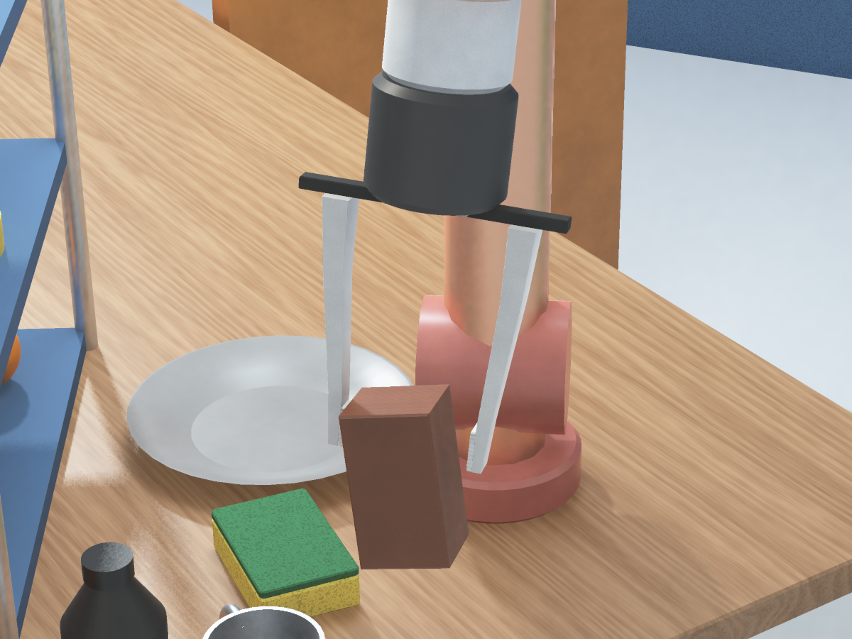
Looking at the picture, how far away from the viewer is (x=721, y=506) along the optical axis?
1.51m

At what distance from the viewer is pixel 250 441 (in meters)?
1.59

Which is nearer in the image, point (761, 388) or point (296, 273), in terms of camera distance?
point (761, 388)

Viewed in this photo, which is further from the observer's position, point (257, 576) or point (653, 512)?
point (653, 512)

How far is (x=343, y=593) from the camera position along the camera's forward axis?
1402 mm

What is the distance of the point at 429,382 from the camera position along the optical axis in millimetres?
1463

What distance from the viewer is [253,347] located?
1.69 m

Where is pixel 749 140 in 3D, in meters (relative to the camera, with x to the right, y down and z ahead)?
(0.596, -0.330, 3.861)

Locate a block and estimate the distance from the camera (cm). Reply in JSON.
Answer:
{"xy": [404, 477], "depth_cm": 94.8}

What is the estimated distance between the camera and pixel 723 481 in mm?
1543

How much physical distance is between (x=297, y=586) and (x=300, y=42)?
1188 millimetres

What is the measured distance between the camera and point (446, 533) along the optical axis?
956 mm

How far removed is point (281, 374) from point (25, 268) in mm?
289

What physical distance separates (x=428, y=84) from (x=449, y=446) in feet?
0.59

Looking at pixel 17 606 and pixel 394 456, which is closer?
pixel 394 456

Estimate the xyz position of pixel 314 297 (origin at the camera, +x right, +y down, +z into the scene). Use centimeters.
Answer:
(-9.6, -1.9, 180.7)

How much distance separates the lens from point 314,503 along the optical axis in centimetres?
146.7

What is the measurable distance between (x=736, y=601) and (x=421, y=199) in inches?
24.04
